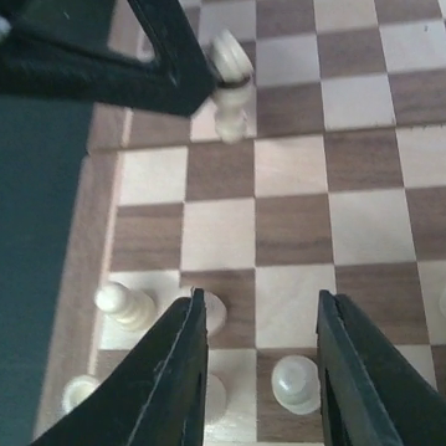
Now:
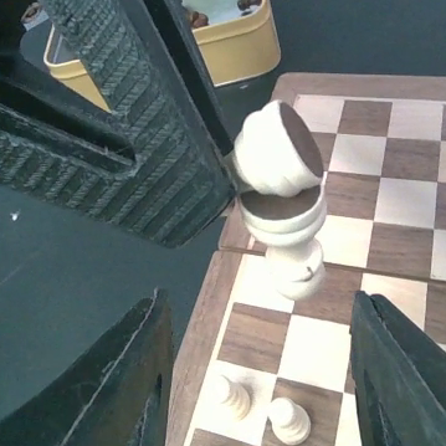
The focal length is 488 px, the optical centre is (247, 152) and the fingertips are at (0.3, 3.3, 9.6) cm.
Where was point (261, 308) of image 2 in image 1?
[149, 205]
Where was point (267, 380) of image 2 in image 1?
[170, 278]
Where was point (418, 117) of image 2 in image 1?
out of view
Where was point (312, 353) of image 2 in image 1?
[215, 236]
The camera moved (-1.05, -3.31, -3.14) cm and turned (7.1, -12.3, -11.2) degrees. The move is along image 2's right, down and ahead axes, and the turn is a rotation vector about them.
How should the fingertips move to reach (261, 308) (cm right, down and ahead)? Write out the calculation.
Match in image 1: (149, 205)
Lens distortion: small
With the camera's turn undone = (149, 205) rotated by (-7.1, 12.3, 11.2) degrees = (239, 255)
Disparity in y = 255 - 308 = -53 px
Pixels from centre = 255 - 152 = 103 px
Depth = (focal length × move down - pixels from centre × move ahead) / disparity = (488 × (-3.31) - 103 × (-3.14)) / (-53) = (-1615.28 - (-323.42)) / (-53) = -1291.86 / (-53) = 24.4 cm
Right of the camera = (x - centre x) × depth / focal length = (261 - 247) × 24.4 / 488 = 0.7 cm
Down from the camera = (y - centre y) × depth / focal length = (308 - 152) × 24.4 / 488 = 7.8 cm
Offset = (right, down, depth) - fingertips = (0.7, 7.8, 24.4) - (0.3, 3.3, 9.6) = (0.4, 4.5, 14.8) cm
If I closed now, would that point be between the fingertips? no
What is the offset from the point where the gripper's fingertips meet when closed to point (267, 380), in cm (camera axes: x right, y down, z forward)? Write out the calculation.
Match in image 1: (170, 278)
Lens distortion: small
With the camera's turn undone = (170, 278) rotated by (-7.1, 12.3, 11.2) degrees = (244, 334)
Disparity in y = 334 - 380 = -46 px
Pixels from centre = 334 - 152 = 182 px
Depth = (focal length × move down - pixels from centre × move ahead) / disparity = (488 × (-3.31) - 182 × (-3.14)) / (-46) = (-1615.28 - (-571.48)) / (-46) = -1043.8 / (-46) = 22.7 cm
Right of the camera = (x - centre x) × depth / focal length = (267 - 247) × 22.7 / 488 = 0.9 cm
Down from the camera = (y - centre y) × depth / focal length = (380 - 152) × 22.7 / 488 = 10.6 cm
Offset = (right, down, depth) - fingertips = (0.9, 10.6, 22.7) - (0.3, 3.3, 9.6) = (0.6, 7.3, 13.1) cm
If I closed now, would that point be between the fingertips? no
